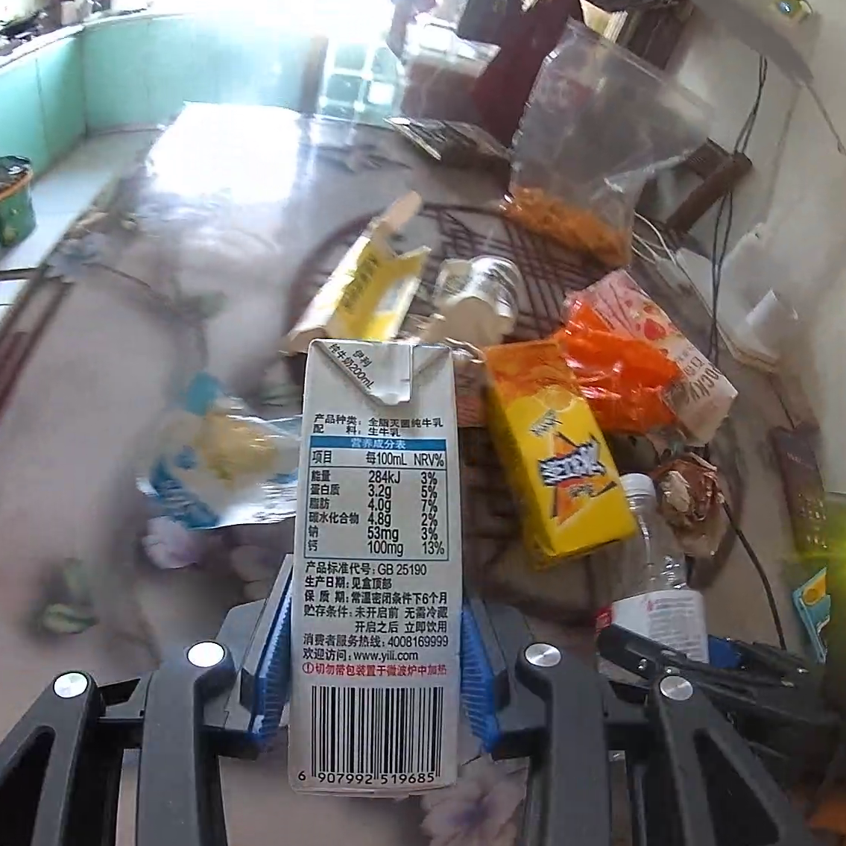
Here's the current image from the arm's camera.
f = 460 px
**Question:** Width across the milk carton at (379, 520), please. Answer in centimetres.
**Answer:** I'd estimate 3.8 centimetres.

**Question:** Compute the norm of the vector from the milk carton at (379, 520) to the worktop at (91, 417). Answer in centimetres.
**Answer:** Estimated: 21.8 centimetres.

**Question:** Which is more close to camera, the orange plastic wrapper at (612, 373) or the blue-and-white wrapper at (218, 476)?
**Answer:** The blue-and-white wrapper is in front.

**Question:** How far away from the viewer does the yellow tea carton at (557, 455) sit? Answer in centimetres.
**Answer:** Its depth is about 23.5 centimetres.

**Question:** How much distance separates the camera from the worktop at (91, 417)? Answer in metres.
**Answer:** The worktop at (91, 417) sits about 0.236 metres away.

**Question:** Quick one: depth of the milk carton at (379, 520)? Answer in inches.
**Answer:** About 4.2 inches from the camera.

